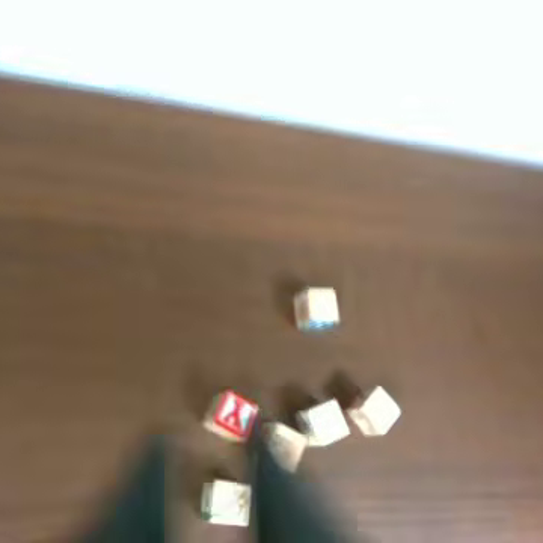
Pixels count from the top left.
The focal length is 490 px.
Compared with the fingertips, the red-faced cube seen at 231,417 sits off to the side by 13 mm right.
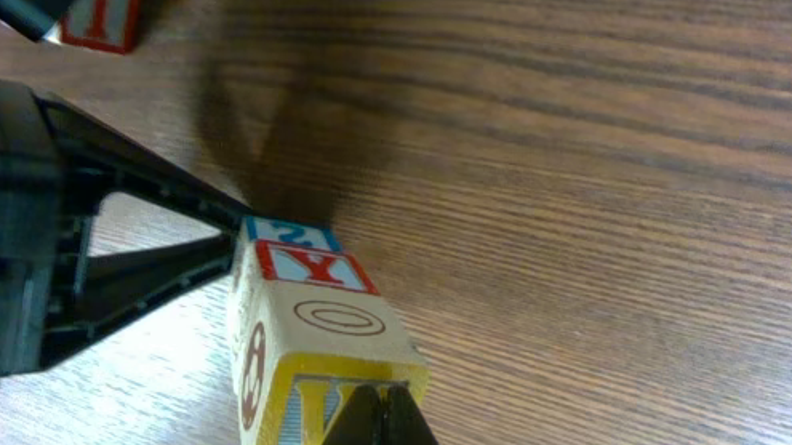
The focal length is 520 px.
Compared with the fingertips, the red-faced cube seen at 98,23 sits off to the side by 100 mm left.
